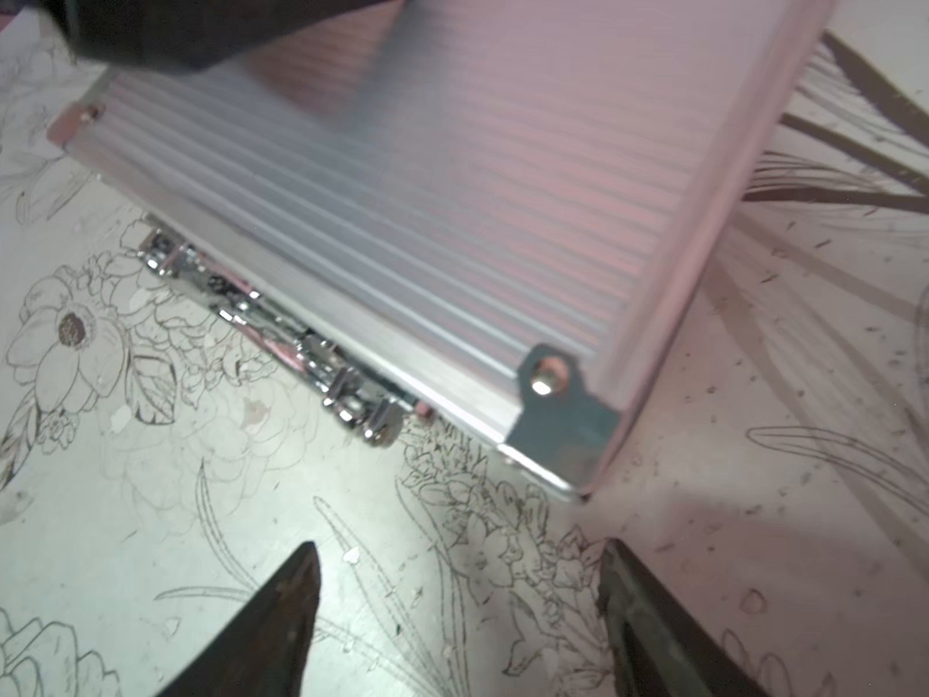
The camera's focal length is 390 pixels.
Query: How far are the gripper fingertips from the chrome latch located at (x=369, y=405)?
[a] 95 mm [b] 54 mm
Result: b
